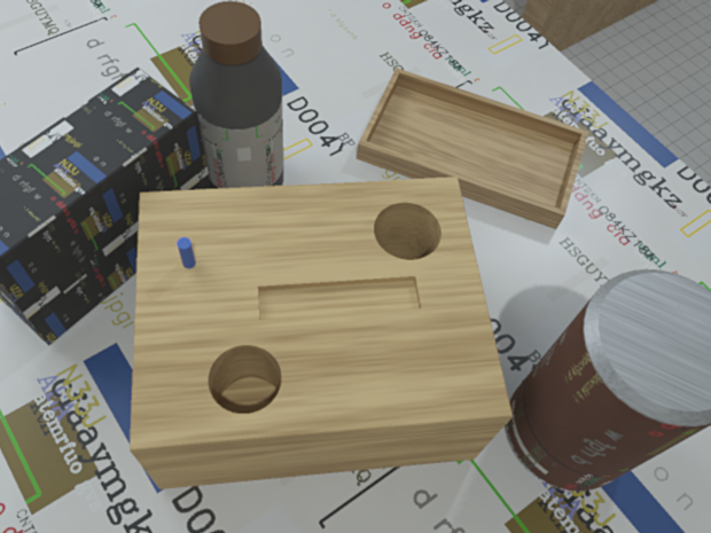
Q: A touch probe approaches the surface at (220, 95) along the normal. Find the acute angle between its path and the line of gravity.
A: About 65°.
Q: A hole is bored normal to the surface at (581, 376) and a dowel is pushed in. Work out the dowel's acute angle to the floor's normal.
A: About 90°.
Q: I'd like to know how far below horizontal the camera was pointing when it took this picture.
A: About 60°.
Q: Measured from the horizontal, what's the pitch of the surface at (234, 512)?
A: About 0°.
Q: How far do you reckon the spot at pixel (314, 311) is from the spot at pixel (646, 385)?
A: About 14 cm.
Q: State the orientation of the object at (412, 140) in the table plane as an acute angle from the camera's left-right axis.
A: About 21°.
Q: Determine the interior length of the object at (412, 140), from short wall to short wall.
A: About 13 cm.
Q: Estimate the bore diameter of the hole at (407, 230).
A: About 3 cm.
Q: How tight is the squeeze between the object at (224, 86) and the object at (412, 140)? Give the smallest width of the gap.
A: About 5 cm.
